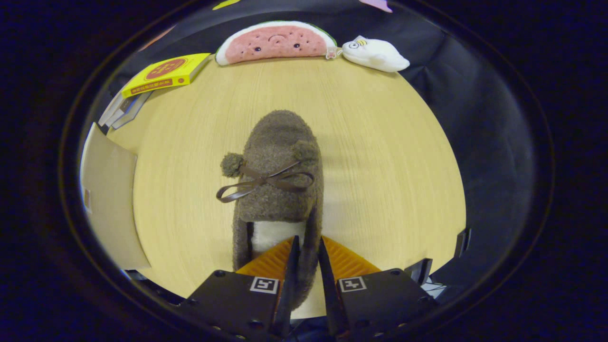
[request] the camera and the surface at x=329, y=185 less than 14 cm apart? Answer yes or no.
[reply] no
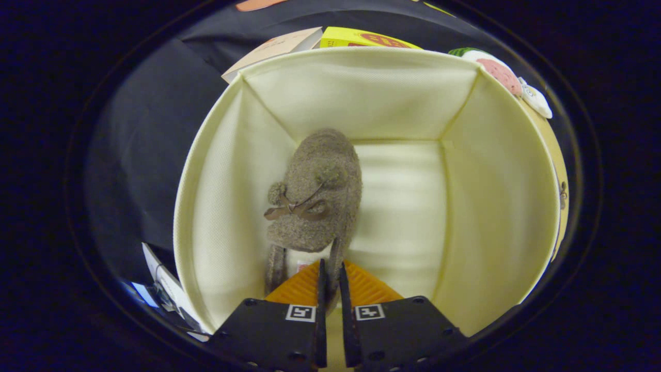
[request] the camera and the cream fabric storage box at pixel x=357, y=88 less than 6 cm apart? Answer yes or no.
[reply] no
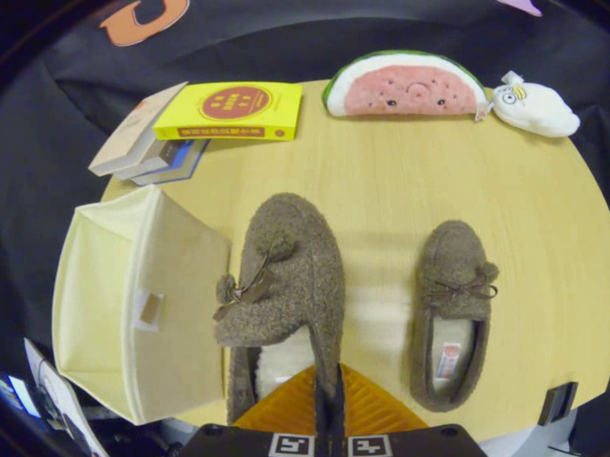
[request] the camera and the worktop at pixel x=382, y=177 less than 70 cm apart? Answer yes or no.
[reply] yes
